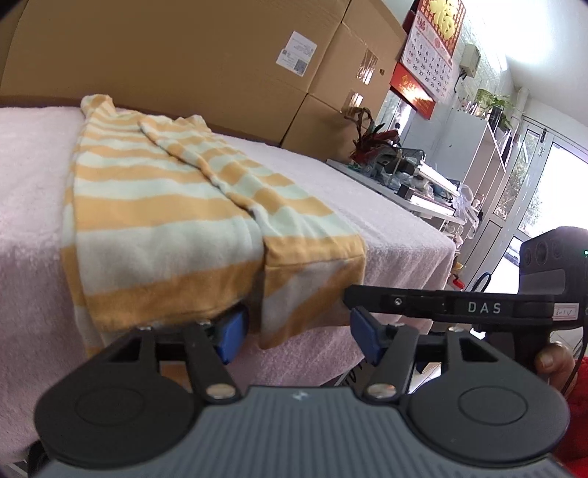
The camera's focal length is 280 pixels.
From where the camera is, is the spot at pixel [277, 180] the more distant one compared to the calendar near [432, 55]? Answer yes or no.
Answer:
No.
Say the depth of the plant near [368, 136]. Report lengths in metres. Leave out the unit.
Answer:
0.723
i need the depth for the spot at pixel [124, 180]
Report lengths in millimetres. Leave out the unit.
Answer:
135
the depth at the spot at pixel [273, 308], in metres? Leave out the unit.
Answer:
0.151
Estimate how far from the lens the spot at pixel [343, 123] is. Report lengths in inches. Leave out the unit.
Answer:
28.6
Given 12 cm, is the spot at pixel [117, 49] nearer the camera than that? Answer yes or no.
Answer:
No.
